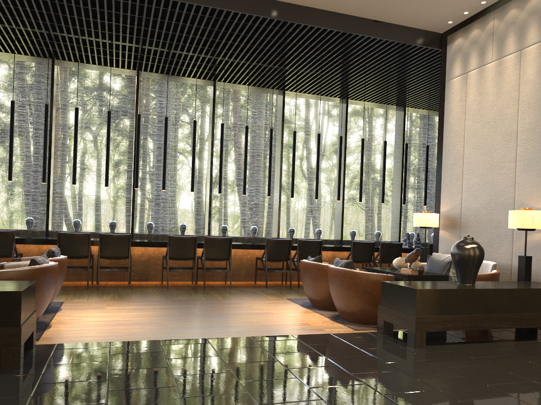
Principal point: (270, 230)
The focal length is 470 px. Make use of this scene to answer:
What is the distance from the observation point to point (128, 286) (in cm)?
707

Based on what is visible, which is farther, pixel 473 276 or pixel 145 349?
pixel 473 276

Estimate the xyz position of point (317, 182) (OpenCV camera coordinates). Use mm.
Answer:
(895, -920, 8955)

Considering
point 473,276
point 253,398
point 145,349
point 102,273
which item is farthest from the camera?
point 102,273

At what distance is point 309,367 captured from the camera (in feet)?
11.1

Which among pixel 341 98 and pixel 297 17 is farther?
pixel 341 98

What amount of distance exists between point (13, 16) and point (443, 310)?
7.20 meters

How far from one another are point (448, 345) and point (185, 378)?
247 cm

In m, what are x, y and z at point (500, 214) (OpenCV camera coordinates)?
(3.02, -0.20, 6.16)

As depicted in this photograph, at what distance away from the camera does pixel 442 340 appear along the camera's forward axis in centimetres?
440

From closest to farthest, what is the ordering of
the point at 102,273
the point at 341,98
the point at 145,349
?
the point at 145,349, the point at 102,273, the point at 341,98

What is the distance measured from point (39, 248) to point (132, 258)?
143cm

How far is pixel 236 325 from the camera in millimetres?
4752

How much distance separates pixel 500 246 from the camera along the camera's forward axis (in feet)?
20.1

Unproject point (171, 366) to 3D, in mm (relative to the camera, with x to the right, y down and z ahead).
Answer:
(-696, 961, 3284)

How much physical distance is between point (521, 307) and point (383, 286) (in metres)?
1.31

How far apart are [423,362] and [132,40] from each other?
7209 mm

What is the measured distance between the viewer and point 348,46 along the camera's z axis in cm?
756

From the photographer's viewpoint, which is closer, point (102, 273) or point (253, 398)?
point (253, 398)

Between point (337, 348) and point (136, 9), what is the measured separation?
19.0 ft

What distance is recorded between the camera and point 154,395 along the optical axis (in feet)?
8.93

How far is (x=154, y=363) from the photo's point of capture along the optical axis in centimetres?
334

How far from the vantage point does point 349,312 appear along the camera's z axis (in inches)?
199
